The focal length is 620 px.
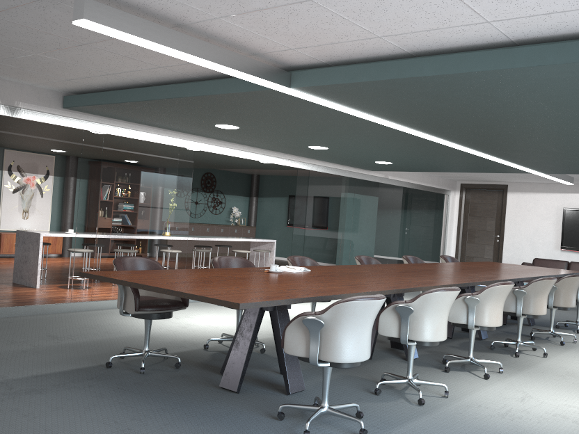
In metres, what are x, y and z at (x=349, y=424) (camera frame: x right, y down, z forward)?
(0.34, 1.17, 3.46)

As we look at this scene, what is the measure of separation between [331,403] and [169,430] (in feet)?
3.61

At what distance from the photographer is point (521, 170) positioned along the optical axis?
331 inches

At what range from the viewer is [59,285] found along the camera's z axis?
20.8 feet

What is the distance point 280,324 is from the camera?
4.05 metres

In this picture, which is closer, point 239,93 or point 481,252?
point 239,93

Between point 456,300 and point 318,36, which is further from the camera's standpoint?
point 456,300

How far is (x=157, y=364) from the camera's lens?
451 cm

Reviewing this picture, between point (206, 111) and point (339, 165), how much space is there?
4488 mm

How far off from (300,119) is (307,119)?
0.07 meters

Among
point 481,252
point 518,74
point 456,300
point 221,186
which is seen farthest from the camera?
point 221,186

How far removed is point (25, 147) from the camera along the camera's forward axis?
598cm

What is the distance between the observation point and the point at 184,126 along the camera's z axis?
670cm

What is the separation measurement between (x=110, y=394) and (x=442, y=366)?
268cm

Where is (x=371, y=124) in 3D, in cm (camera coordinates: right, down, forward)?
(74, -84, 558)

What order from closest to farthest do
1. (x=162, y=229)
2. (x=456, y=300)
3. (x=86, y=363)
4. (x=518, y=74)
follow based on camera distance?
(x=518, y=74) < (x=86, y=363) < (x=456, y=300) < (x=162, y=229)

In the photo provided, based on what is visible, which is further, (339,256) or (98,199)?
(339,256)

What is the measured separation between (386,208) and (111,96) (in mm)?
6579

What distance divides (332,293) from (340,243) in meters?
6.49

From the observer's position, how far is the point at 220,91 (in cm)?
472

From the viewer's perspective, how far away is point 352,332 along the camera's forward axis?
322 cm

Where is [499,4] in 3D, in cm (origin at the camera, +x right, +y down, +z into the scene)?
(97, -98, 282)

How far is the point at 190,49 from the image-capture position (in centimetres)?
358
